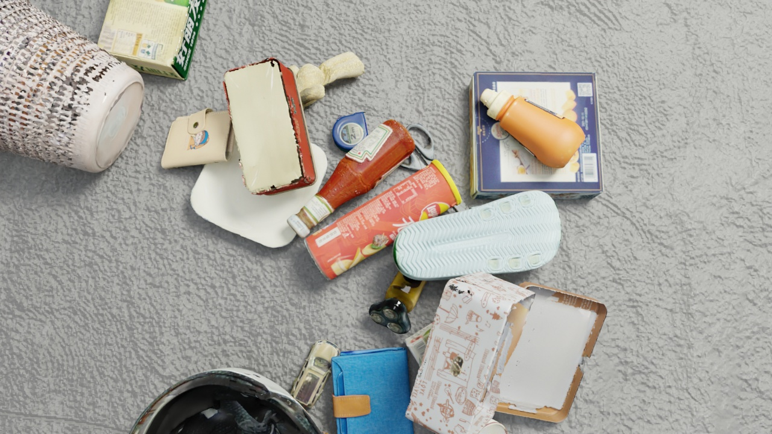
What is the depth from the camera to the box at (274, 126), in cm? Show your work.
Edges: (254, 63), (282, 192)
Real size across the line of sight ≈ 17.4 cm
Size in the image = √((282 − 254)² + (192 − 63)²) = 132 px
Focal length ≈ 550 px
Distance = focal length × real size / size in the image = 550 × 17.4 / 132 = 72.5 cm
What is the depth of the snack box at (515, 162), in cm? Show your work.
Edges: (470, 135), (600, 135)
Real size across the line of sight ≈ 18.8 cm
Size in the image = 600 − 470 = 130 px
Distance = focal length × real size / size in the image = 550 × 18.8 / 130 = 79.5 cm
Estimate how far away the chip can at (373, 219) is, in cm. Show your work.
Edges: (313, 260), (452, 177)
Real size across the line of sight ≈ 22.2 cm
Size in the image = √((452 − 313)² + (260 − 177)²) = 162 px
Distance = focal length × real size / size in the image = 550 × 22.2 / 162 = 75.4 cm
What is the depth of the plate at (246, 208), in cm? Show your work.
Edges: (190, 193), (317, 193)
Real size across the line of sight ≈ 18.1 cm
Size in the image = 317 − 190 = 127 px
Distance = focal length × real size / size in the image = 550 × 18.1 / 127 = 78.4 cm
